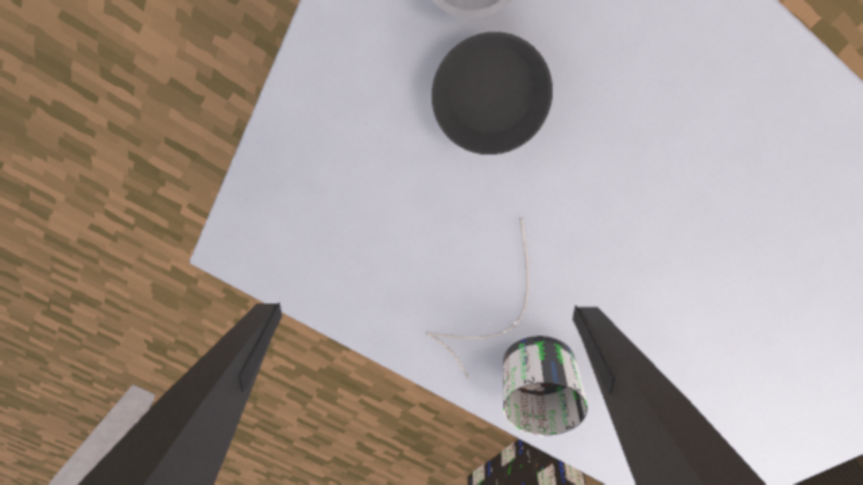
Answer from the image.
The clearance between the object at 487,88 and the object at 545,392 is 9.2 in.
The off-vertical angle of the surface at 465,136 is 26°.
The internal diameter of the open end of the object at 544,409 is 3.4 in.
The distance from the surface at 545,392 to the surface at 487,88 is 14.5 in.
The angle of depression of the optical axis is 58°.
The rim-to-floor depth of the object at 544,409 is 2.4 in.
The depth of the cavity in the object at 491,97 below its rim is 0.8 in.
